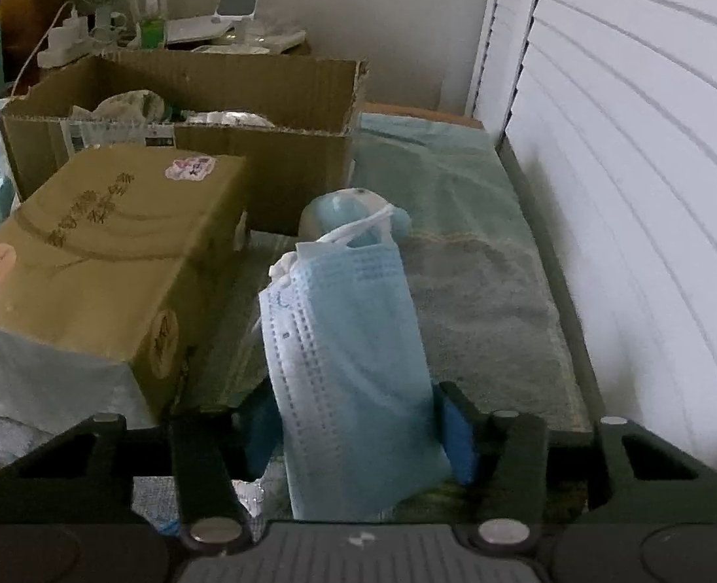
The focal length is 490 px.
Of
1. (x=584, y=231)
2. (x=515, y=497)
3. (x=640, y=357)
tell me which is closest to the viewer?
(x=515, y=497)

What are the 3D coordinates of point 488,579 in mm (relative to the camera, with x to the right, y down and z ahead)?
(14, 33, 47)

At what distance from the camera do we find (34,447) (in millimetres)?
153

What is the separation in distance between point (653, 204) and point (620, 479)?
0.545ft

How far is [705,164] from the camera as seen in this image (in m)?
0.148

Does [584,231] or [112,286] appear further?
[584,231]

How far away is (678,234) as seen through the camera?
0.166 meters

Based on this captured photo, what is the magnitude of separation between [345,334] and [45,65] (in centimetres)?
90.4

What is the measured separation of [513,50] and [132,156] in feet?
1.266

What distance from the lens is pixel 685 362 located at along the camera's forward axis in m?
0.152

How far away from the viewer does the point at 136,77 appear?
0.333 m

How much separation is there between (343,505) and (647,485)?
0.270 feet

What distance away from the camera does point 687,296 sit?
0.156 metres

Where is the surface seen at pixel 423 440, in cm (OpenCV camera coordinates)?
(1.8, 4.2, 13.1)

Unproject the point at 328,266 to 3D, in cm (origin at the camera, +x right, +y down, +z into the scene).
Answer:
(-0.8, -0.7, 13.1)

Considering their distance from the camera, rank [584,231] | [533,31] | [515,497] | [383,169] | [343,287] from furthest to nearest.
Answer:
1. [533,31]
2. [383,169]
3. [584,231]
4. [343,287]
5. [515,497]

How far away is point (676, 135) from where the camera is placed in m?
0.168

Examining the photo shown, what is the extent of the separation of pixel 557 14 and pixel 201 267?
338mm

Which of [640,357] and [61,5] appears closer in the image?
[640,357]

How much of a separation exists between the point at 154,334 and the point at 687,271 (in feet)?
0.629

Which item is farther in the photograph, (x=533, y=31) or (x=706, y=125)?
(x=533, y=31)

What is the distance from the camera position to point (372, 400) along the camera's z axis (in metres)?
0.127

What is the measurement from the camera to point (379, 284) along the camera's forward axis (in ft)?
0.446
